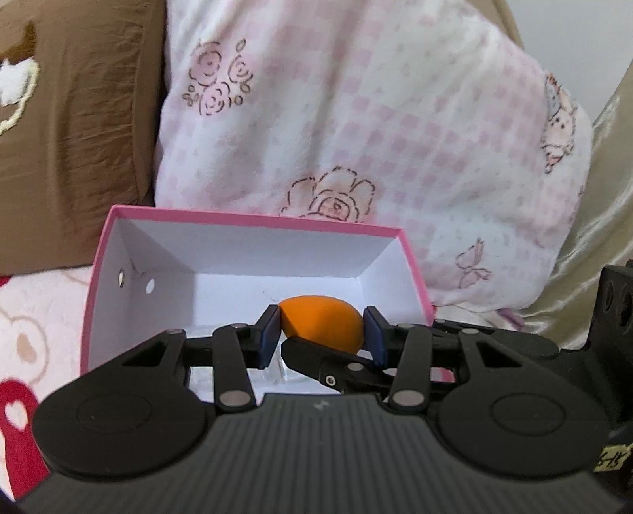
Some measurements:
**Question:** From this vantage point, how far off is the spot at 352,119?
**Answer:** ~260mm.

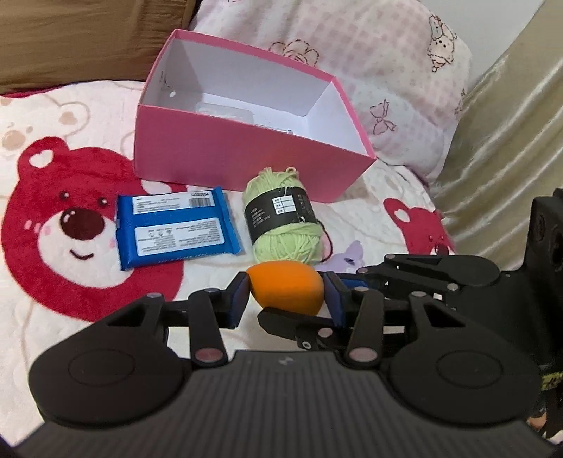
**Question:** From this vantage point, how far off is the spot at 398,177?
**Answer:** ~544mm.

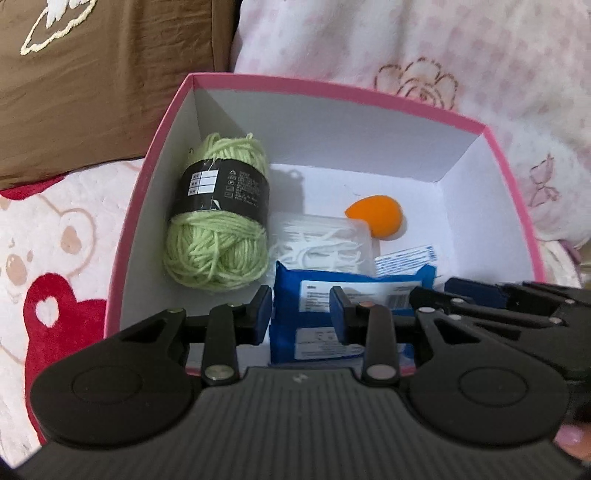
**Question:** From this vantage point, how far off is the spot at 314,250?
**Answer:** ~217mm.

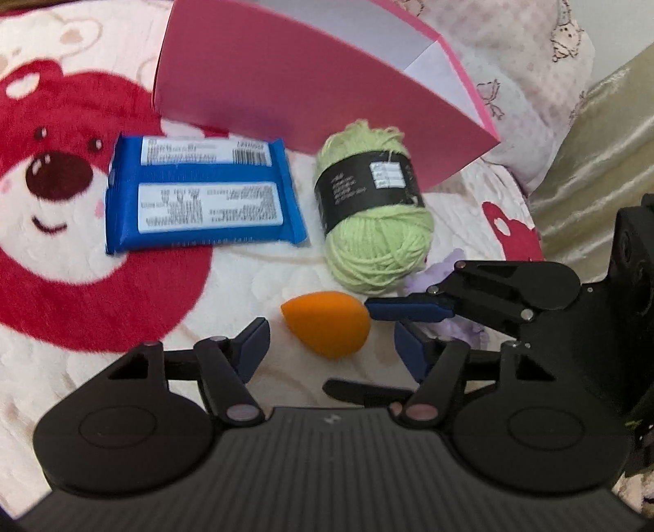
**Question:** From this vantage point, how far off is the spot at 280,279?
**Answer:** ~195mm.

